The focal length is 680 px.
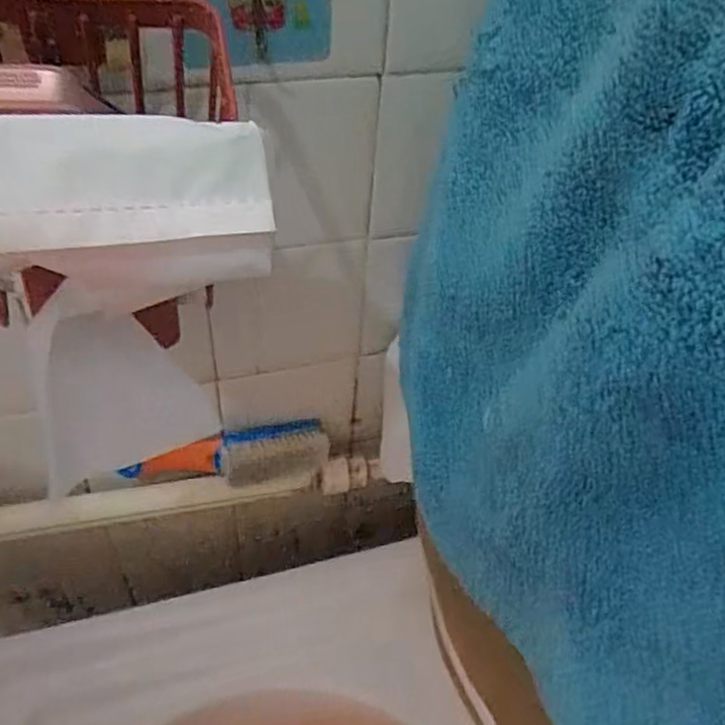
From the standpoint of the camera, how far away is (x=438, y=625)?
29.0 cm

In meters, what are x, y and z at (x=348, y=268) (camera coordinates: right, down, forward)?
(-0.009, -0.064, 0.462)

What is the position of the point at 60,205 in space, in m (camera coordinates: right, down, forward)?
(-0.079, -0.041, 0.177)

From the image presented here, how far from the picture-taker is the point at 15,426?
1.529 feet

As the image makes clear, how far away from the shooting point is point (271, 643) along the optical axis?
1.816 feet

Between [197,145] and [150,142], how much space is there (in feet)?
0.04

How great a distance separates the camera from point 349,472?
22.05 inches

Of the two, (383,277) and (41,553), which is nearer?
(383,277)

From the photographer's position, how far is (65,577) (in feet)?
2.03

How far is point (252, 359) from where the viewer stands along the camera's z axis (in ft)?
1.61

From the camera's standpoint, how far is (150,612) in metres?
0.56

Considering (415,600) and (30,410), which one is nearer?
(30,410)

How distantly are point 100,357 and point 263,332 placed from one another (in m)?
0.25

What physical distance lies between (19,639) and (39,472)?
0.14 meters

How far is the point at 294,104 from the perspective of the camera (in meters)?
0.37

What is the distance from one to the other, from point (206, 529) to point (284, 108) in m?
0.40

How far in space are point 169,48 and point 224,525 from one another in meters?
0.43

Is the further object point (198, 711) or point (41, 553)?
point (41, 553)

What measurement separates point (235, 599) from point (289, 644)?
0.188 feet

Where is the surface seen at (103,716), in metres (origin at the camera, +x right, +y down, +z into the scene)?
(-0.200, 0.274, 0.524)

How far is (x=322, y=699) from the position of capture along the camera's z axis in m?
0.54

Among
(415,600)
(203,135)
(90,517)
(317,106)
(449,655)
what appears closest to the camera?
(203,135)

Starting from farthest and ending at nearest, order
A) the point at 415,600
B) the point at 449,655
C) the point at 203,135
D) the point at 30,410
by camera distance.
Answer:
the point at 415,600 > the point at 30,410 > the point at 449,655 > the point at 203,135
